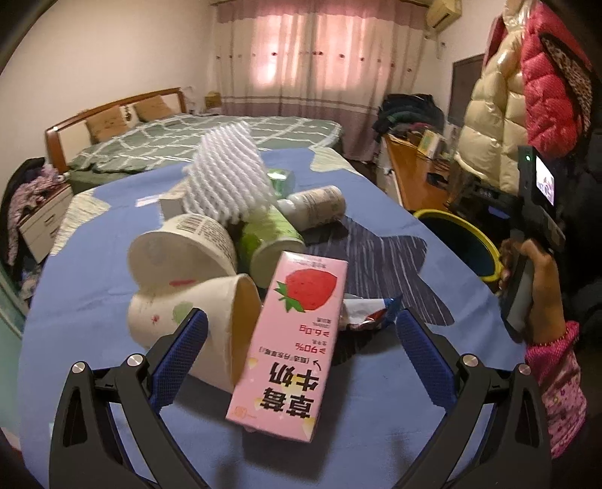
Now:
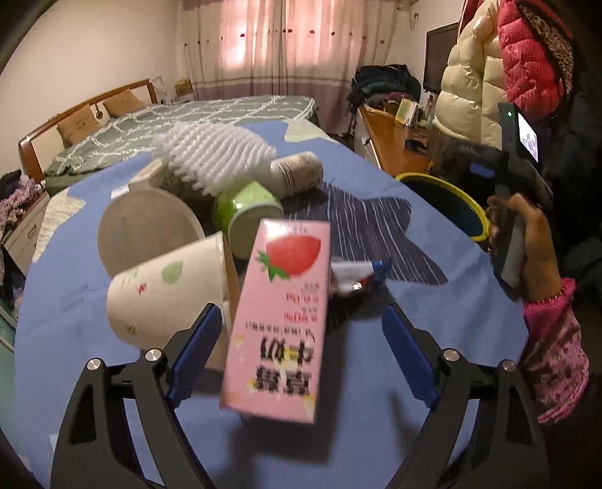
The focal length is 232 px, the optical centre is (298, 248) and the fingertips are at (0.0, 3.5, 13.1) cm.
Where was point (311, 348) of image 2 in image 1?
[316, 376]
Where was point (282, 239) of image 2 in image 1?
[301, 272]
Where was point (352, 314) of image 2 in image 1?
[361, 349]
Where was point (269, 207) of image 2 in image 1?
[291, 242]
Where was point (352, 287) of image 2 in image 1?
[363, 320]
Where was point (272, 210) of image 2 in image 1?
[293, 245]
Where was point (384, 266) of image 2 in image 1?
[395, 302]
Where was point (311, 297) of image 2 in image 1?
[322, 329]
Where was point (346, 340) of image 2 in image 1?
[352, 372]
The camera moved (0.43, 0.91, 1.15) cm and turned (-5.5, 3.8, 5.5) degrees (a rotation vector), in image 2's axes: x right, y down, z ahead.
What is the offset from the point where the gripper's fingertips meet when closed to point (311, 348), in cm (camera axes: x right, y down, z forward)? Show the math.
Match in image 1: (316, 376)
Lens distortion: too large to triangulate
Estimated depth ≈ 10.4 cm
Right of the camera ≈ 0.6 cm
Down from the camera ≈ 4.8 cm
From the fingertips = (right, down, depth) - fingertips = (0.6, 4.8, 10.4) - (0.0, 3.5, 13.1) = (0.6, 1.3, -2.7) cm
Between the fingers? maybe
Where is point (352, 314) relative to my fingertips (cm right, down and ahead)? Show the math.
Match in image 1: (361, 349)
Lens distortion: small
Without the rotation = (361, 349) rotated by (5.5, -3.8, -5.5) degrees = (351, 317)
Disparity in y = 317 - 314 = 3 px, too small to triangulate
Estimated depth ≈ 17.3 cm
Right of the camera ≈ 4.2 cm
Down from the camera ≈ 5.2 cm
From the fingertips = (right, down, depth) - fingertips = (4.2, 5.2, 17.3) - (0.0, 3.5, 13.1) = (4.2, 1.7, 4.2) cm
Between the fingers? no
